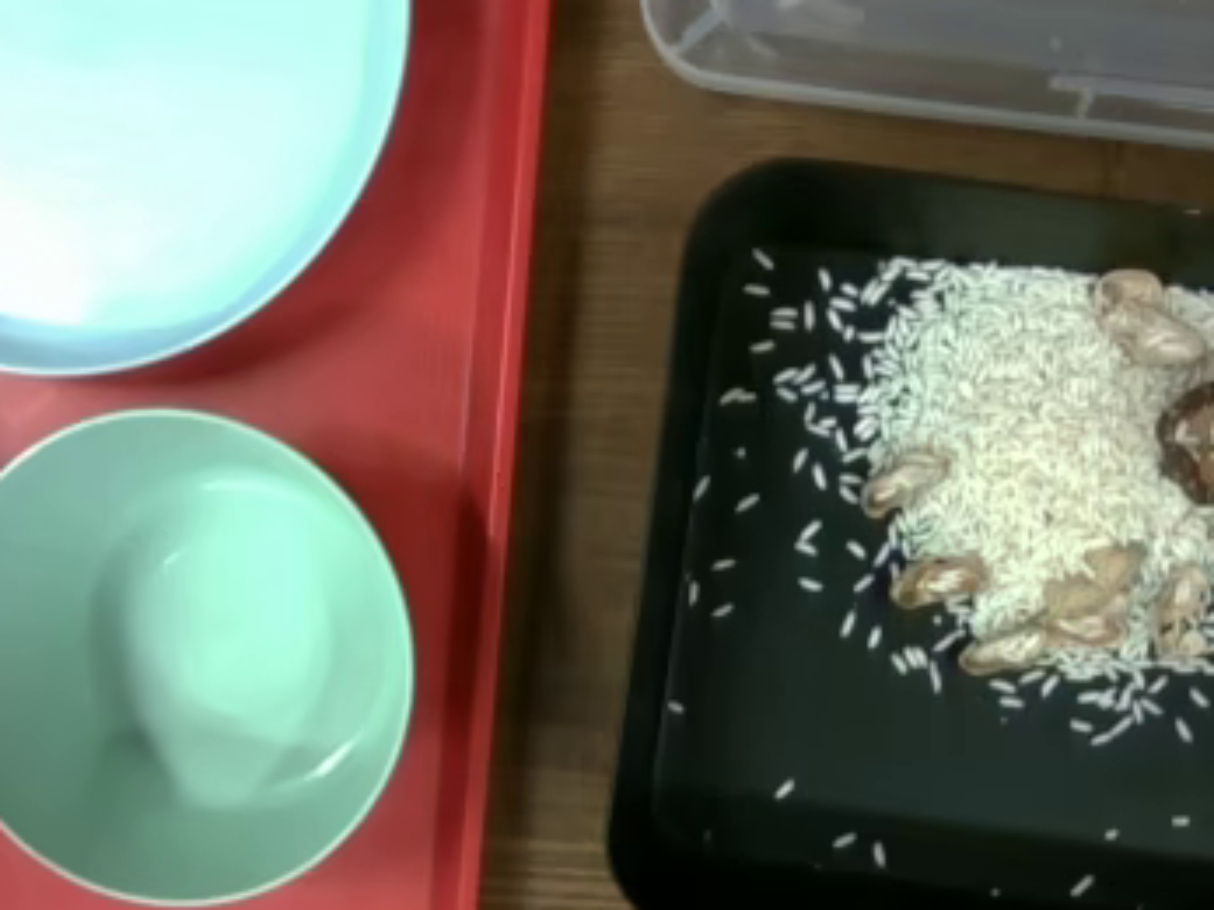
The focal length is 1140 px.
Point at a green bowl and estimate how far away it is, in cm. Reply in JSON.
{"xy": [169, 638], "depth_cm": 31.4}
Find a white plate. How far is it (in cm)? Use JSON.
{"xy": [54, 155], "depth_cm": 30.2}
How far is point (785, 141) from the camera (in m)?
0.295
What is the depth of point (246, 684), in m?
0.314
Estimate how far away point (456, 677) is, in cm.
31.0
